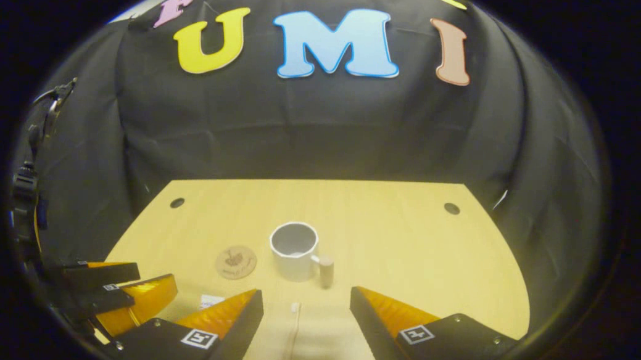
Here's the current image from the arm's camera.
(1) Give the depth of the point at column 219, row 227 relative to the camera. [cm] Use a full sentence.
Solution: The z-distance from the camera to the point at column 219, row 227 is 44.3 cm.
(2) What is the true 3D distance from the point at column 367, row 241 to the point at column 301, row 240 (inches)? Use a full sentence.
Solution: The real-world distance between the point at column 367, row 241 and the point at column 301, row 240 is approximately 6.2 in.
